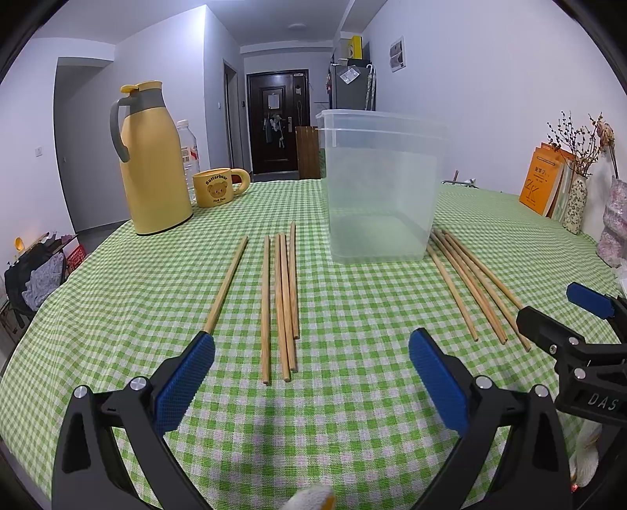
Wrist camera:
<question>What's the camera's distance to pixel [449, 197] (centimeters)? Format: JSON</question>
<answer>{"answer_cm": 56.6}</answer>
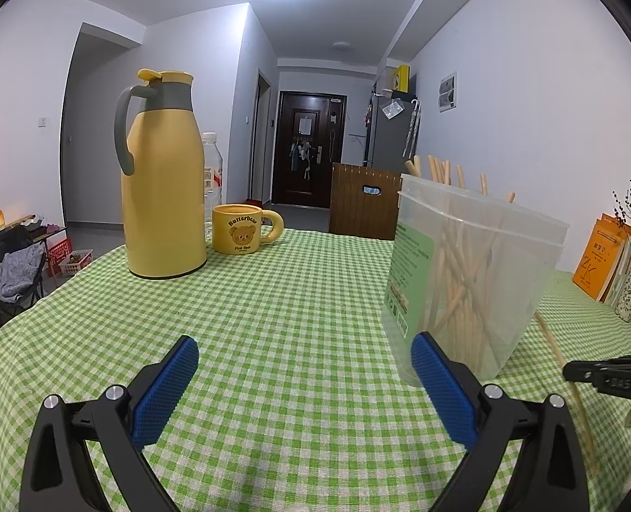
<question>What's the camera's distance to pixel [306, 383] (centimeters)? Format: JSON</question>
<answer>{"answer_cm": 21.5}</answer>
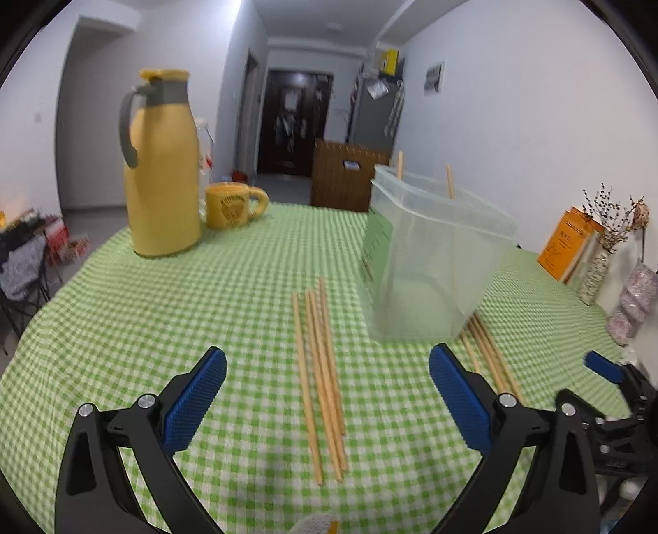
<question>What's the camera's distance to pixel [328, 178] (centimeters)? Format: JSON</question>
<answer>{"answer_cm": 122.8}</answer>
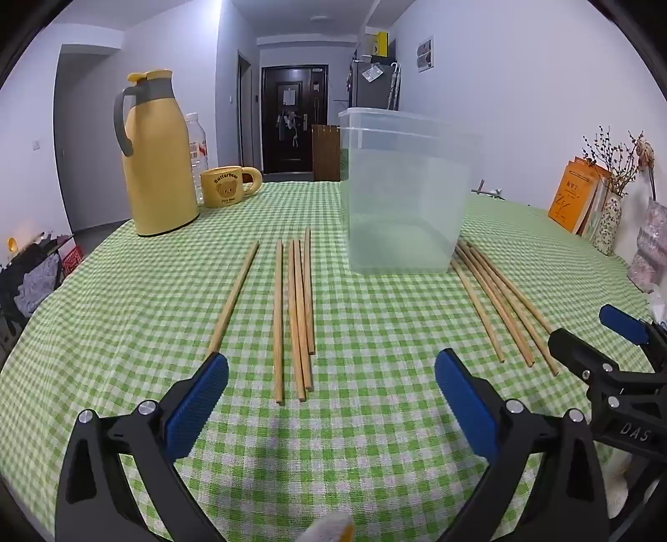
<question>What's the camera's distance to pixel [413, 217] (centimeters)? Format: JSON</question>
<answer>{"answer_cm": 25.4}</answer>
